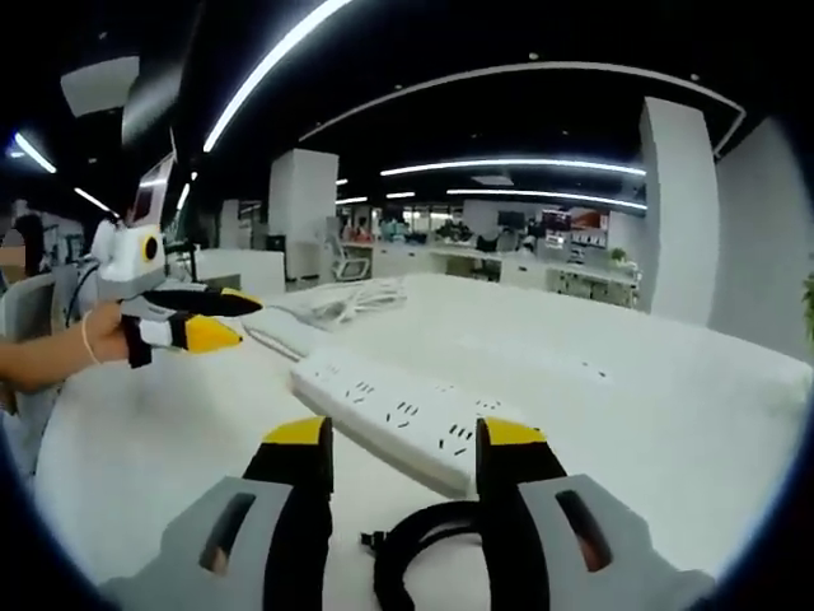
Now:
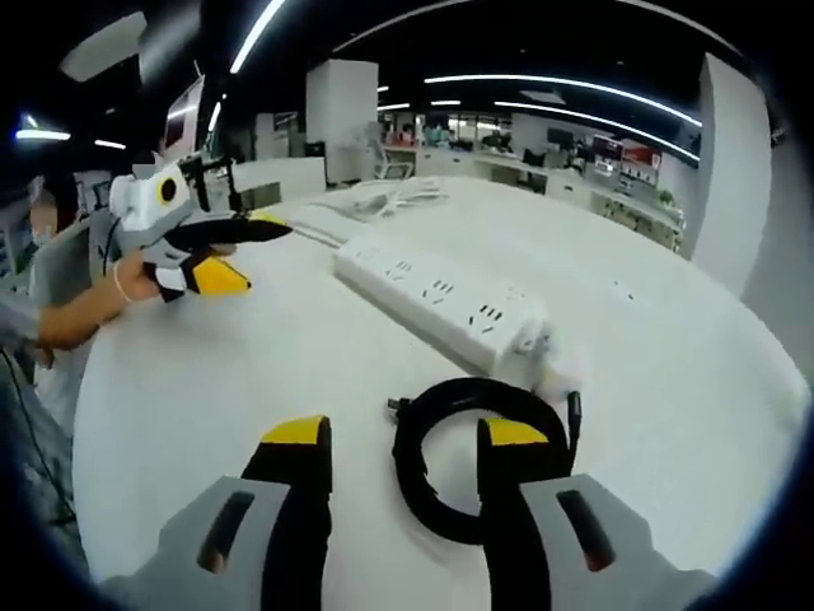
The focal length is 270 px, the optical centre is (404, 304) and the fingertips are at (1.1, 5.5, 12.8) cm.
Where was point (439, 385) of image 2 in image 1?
[414, 514]
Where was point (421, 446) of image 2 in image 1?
[404, 582]
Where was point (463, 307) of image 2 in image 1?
[431, 430]
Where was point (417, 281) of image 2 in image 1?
[380, 404]
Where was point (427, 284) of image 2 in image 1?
[391, 407]
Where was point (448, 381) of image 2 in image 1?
[423, 509]
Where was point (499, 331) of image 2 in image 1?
[472, 452]
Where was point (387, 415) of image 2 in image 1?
[362, 550]
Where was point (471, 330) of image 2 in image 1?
[442, 453]
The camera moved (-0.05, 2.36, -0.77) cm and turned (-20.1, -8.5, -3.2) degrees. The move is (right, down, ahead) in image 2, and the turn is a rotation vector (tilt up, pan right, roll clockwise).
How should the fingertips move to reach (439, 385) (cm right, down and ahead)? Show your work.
In image 1: (414, 514)
Lens distortion: too large to triangulate
Depth ~ 15.4 cm
Right of the camera ~ 2.1 cm
Down from the camera ~ 4.8 cm
From the fingertips = (right, down, depth) - fingertips = (2.1, 4.8, 15.4) - (1.1, 5.5, 12.8) = (1.0, -0.7, 2.6) cm
Between the fingers? no
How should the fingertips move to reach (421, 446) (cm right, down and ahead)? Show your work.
In image 1: (404, 582)
Lens distortion: too large to triangulate
Depth ~ 12.1 cm
Right of the camera ~ 0.9 cm
Down from the camera ~ 7.1 cm
From the fingertips = (right, down, depth) - fingertips = (0.9, 7.1, 12.1) - (1.1, 5.5, 12.8) = (-0.2, 1.6, -0.7) cm
Between the fingers? maybe
